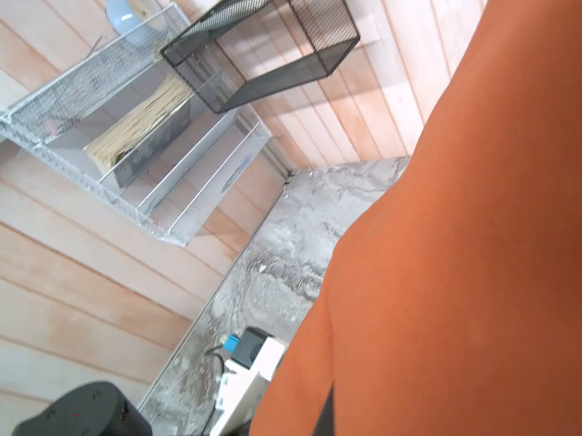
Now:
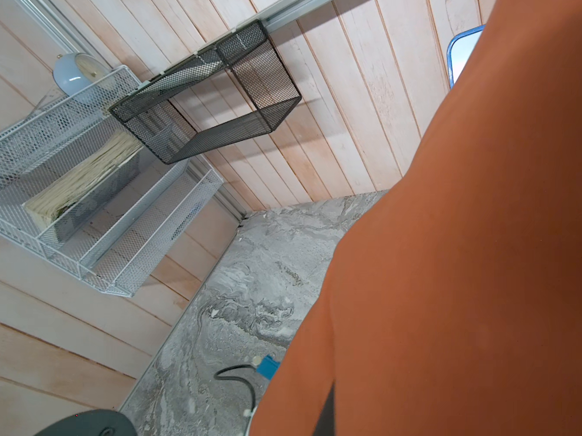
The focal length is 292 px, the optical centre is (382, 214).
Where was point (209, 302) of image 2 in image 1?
[257, 257]
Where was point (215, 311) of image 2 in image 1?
[262, 267]
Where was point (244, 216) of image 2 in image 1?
[291, 173]
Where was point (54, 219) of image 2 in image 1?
[114, 164]
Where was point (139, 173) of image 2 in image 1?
[191, 123]
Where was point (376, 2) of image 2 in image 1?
out of view
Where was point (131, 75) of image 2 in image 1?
[181, 15]
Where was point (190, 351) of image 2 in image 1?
[240, 303]
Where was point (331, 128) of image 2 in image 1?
[389, 77]
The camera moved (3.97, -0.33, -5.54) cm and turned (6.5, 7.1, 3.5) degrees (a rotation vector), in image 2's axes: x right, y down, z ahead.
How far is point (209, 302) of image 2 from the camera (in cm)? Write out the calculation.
Same point in image 1: (257, 257)
Lens distortion: small
With the camera's turn undone = (257, 257) rotated by (-6.5, -7.1, -3.5) degrees = (212, 305)
Disparity in x = 212 - 209 = 3 px, too small to triangulate
Depth by eye ≈ 70.1 cm
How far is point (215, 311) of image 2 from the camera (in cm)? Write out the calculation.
Same point in image 1: (262, 267)
Lens distortion: small, but non-square pixels can throw off triangulation
Depth by eye ≈ 66.8 cm
